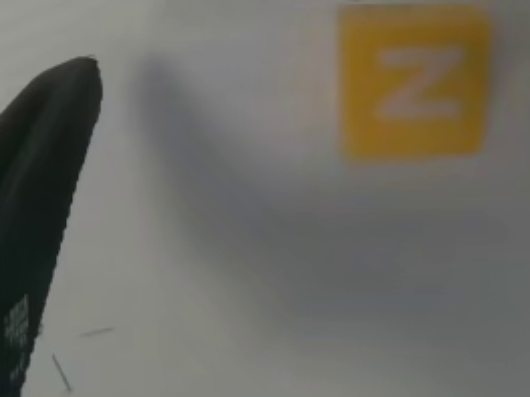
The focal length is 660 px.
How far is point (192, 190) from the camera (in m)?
0.16
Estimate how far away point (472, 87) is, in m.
0.13
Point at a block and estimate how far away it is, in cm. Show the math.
Pixel: (412, 45)
Edges: (415, 5), (415, 158)
Apparent span = 158 − 5 = 153 px
Real span ≈ 3.2 cm
Distance from the camera = focal length × real span ÷ apparent span = 660 × 3.2 ÷ 153 = 13.8 cm
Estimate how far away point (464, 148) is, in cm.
13.8
